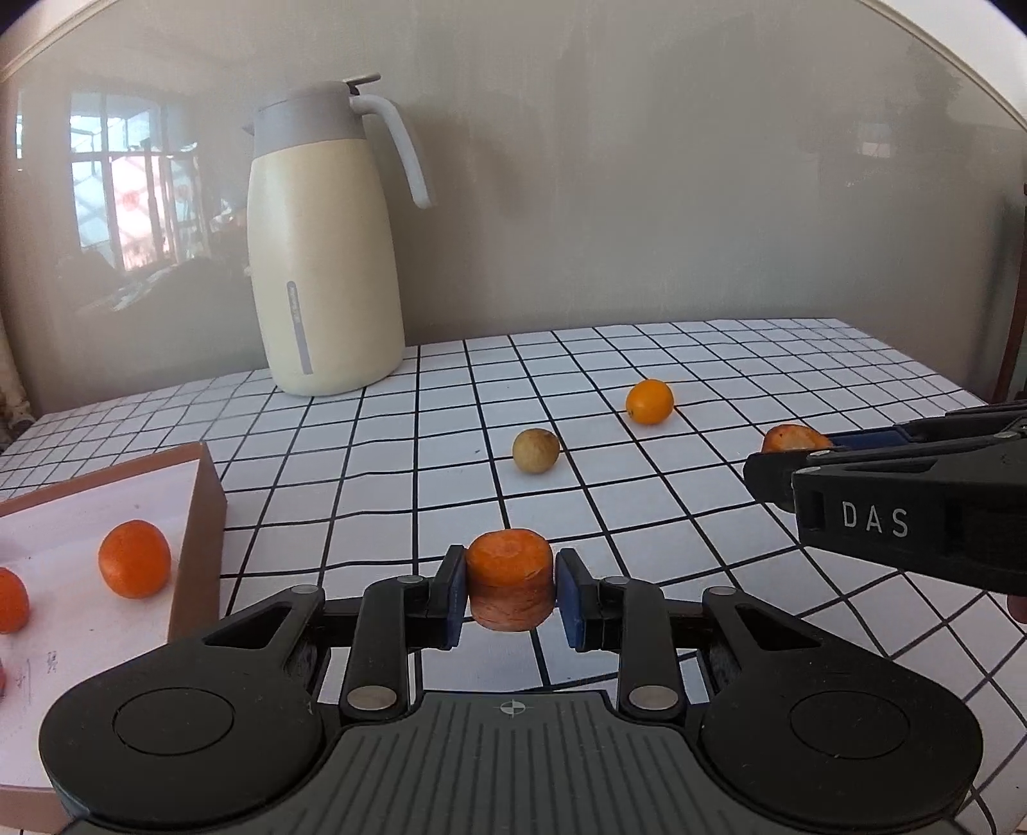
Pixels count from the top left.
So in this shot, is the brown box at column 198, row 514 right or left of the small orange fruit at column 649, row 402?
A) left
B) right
A
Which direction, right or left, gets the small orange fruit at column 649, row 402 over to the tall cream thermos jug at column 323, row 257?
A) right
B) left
B
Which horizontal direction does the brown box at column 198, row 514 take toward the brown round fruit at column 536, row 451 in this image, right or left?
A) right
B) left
A
